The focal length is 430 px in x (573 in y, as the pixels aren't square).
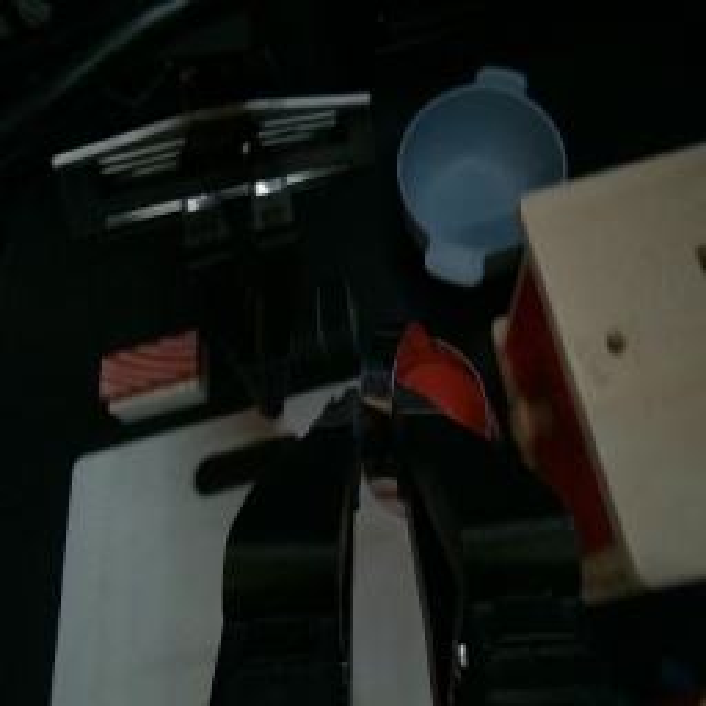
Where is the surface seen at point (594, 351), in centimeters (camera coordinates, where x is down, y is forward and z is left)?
(0.0, 19.6, -10.9)

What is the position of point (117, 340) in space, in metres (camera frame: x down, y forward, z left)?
(-0.006, 0.360, 0.199)

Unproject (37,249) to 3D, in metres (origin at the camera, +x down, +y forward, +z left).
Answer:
(-0.073, 0.412, 0.306)

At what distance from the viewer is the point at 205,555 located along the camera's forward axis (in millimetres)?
285

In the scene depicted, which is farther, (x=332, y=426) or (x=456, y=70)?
(x=456, y=70)

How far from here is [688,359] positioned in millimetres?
189

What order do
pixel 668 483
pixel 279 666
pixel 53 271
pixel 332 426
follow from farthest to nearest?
pixel 53 271, pixel 668 483, pixel 332 426, pixel 279 666

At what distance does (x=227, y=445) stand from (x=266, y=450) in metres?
0.03

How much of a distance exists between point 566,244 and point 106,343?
0.35m

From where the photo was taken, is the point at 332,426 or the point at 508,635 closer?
the point at 508,635

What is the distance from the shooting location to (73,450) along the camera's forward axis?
32.6cm

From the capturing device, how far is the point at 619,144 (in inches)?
14.68

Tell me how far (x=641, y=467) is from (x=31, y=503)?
1.257ft

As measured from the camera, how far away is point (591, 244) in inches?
8.51

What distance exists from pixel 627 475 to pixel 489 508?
0.13 m

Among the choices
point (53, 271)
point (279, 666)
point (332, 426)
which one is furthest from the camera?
point (53, 271)

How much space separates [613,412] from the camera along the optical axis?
0.18 metres

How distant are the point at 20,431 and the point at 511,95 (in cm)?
43.8

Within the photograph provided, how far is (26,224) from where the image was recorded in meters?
0.43

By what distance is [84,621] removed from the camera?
279mm

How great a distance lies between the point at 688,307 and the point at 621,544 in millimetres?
92

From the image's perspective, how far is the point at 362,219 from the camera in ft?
1.23

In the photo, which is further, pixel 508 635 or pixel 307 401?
pixel 307 401
